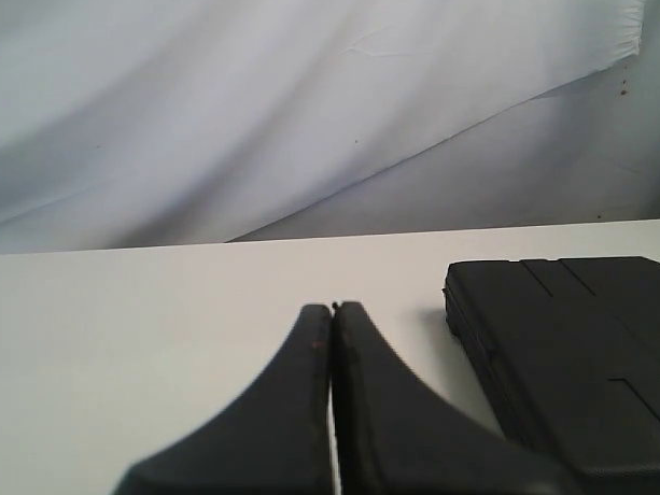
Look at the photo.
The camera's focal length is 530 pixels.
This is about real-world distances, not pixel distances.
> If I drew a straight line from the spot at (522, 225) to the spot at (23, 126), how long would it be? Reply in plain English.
Somewhere around 0.884 m.
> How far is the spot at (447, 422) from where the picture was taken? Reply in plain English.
0.071 m or so.
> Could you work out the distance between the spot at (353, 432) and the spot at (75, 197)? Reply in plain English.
Somewhere around 0.907 m.
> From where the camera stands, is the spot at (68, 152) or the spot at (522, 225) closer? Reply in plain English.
The nearer one is the spot at (68, 152).
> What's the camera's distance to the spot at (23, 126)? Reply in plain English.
Around 0.811 m.
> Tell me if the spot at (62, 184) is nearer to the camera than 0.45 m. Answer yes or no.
no
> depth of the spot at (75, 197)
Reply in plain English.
Around 0.872 m.
